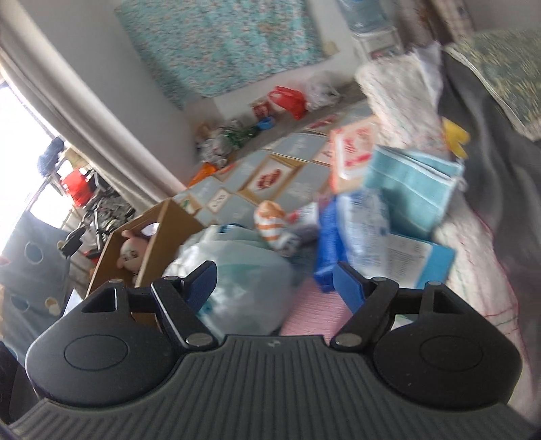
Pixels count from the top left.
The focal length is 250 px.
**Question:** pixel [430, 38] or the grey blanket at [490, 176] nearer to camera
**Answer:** the grey blanket at [490, 176]

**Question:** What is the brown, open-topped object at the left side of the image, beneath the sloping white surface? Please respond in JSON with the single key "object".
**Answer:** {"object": "cardboard box"}

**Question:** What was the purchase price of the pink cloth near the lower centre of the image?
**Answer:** This cannot be determined from the photo.

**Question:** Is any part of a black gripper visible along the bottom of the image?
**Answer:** Yes, it is visible.

